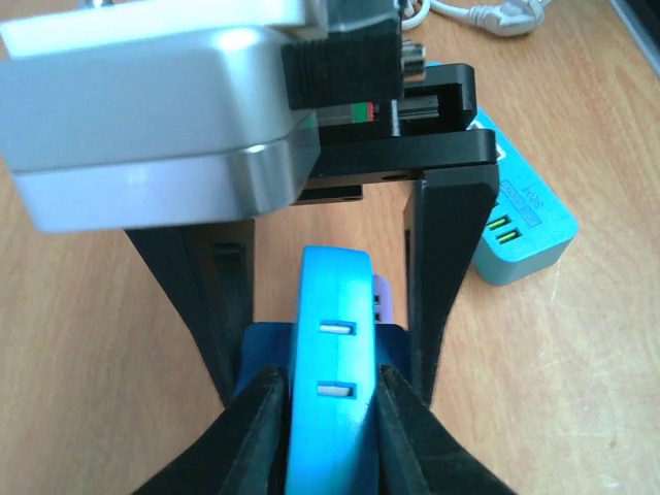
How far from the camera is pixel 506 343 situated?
0.714 ft

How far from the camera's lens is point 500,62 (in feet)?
1.04

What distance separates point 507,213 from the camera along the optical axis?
0.722ft

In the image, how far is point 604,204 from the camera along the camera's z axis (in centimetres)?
24.7

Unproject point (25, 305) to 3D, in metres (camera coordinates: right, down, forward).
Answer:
(-0.209, 0.042, 0.277)

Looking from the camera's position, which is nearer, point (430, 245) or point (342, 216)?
point (430, 245)

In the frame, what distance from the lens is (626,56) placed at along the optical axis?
0.984ft

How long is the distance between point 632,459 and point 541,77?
0.836ft

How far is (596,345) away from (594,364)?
1.0 cm

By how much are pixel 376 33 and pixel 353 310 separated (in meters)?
0.06

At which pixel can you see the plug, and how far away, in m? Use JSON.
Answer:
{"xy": [330, 309], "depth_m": 0.089}

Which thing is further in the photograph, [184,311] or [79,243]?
[79,243]

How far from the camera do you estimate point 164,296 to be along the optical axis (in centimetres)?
26.4

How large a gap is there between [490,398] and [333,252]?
0.16 metres

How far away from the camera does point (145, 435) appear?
0.22 m

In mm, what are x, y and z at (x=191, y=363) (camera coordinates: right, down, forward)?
(-81, 71, 240)

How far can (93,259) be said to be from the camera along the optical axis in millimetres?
286

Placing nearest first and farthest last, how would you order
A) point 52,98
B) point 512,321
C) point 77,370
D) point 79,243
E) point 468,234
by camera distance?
point 52,98 < point 468,234 < point 512,321 < point 77,370 < point 79,243
